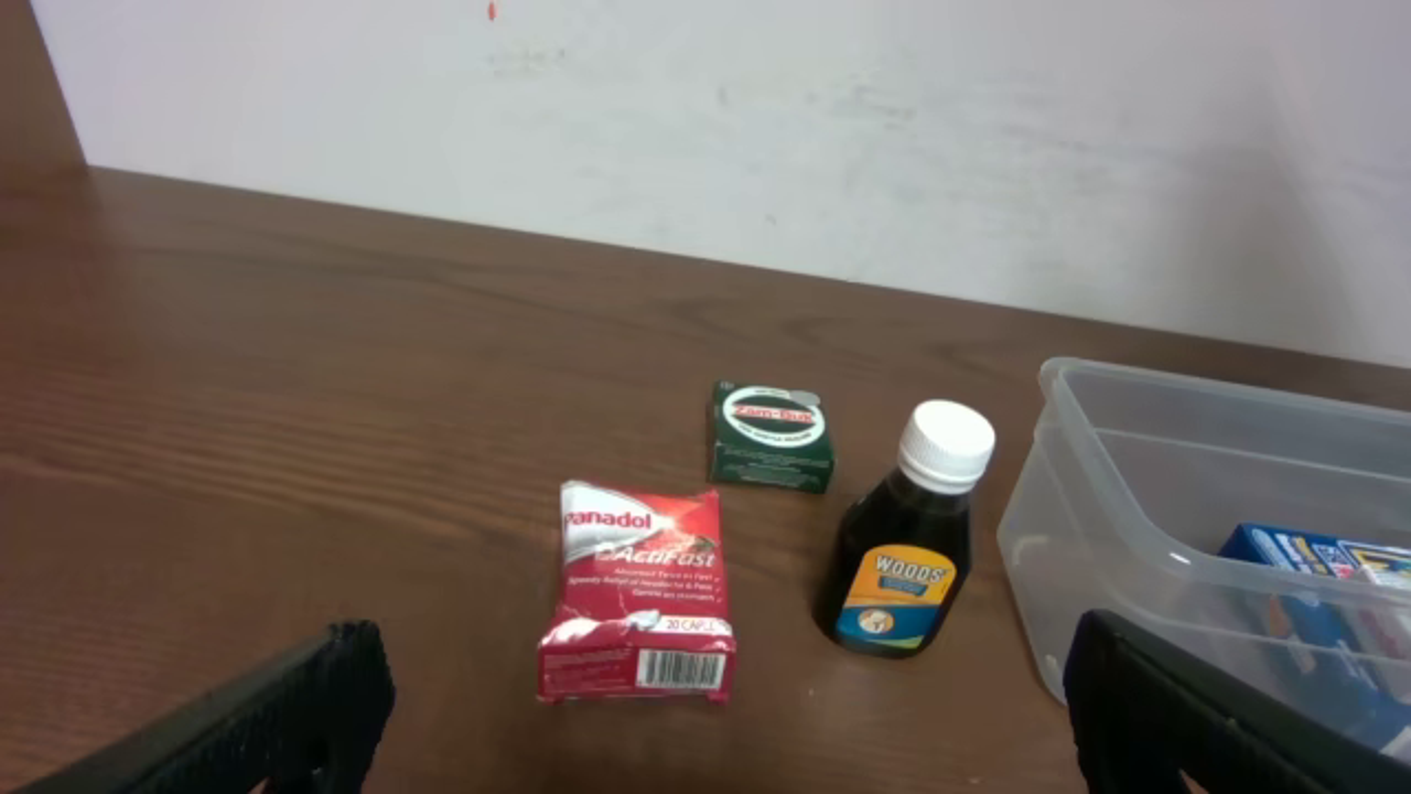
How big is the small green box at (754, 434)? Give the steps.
True size: about 6.1 cm
Opposite edges: (713, 430), (829, 444)
Apparent size = sqrt((829 - 713)^2 + (444 - 430)^2) = 117 px
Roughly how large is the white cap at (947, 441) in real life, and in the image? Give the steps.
True size: about 3.2 cm
Opposite edges: (932, 490), (960, 405)
Apparent size = sqrt((960 - 932)^2 + (490 - 405)^2) = 89 px
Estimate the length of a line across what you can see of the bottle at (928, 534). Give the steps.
True size: about 4.6 cm
Opposite edges: (850, 509), (971, 549)
Apparent size = sqrt((971 - 850)^2 + (549 - 509)^2) = 127 px
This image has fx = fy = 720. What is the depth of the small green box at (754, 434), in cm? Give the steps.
Depth = focal length * true size / apparent size = 720 * 6.1 / 117 = 37.5 cm
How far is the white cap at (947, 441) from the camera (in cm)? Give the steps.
Depth = focal length * true size / apparent size = 720 * 3.2 / 89 = 25.9 cm
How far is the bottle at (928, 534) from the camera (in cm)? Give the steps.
Depth = focal length * true size / apparent size = 720 * 4.6 / 127 = 26.1 cm
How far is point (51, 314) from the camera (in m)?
0.423
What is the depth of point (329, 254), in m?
0.533
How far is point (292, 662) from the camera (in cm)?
7.7
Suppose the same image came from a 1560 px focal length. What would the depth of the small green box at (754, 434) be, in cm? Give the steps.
Depth = focal length * true size / apparent size = 1560 * 6.1 / 117 = 81.3 cm
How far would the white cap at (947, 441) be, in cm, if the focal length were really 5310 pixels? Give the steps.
Depth = focal length * true size / apparent size = 5310 * 3.2 / 89 = 190.9 cm
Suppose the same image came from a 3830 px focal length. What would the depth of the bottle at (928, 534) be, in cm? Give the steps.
Depth = focal length * true size / apparent size = 3830 * 4.6 / 127 = 138.7 cm
